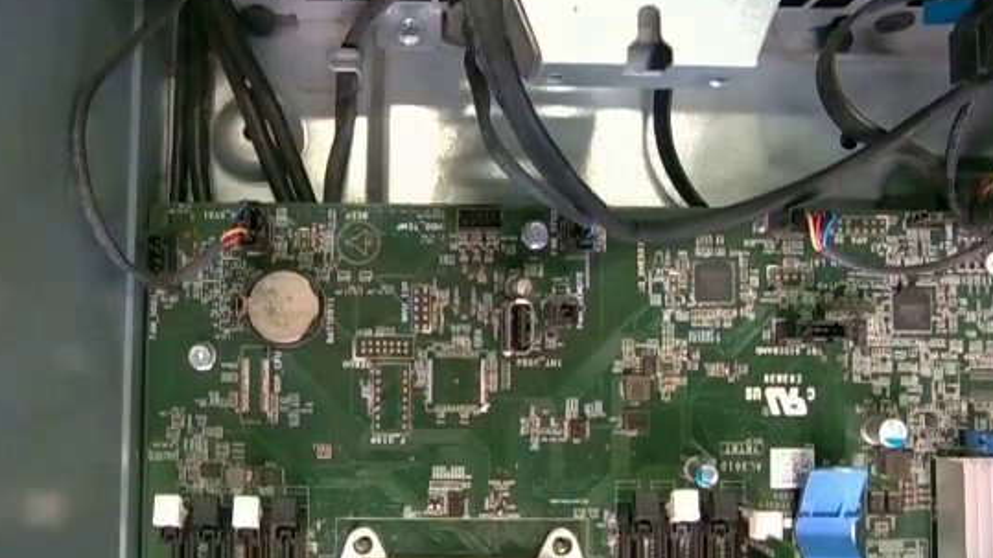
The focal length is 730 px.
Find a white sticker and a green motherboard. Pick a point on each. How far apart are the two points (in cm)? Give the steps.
White sticker: pixel (791, 463), depth ~ 20.7 cm
Green motherboard: pixel (472, 385), depth ~ 20.8 cm
Difference across the image ~ 9.4 cm
Depth difference = 20.8 - 20.7 = 0.1 cm
Straight-line distance = sqrt(difference across the image**2 + depth difference**2) = sqrt(9.4**2 + 0.1**2) = 9.4 cm
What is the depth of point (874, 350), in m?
0.209
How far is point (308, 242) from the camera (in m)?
0.209
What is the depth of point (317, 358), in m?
0.208
